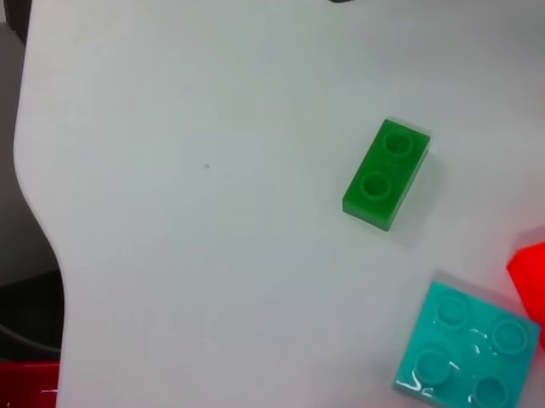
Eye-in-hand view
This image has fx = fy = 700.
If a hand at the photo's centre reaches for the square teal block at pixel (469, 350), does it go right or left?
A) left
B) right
B
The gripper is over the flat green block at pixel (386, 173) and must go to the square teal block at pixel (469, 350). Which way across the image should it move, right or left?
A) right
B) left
A
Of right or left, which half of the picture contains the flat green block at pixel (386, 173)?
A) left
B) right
B
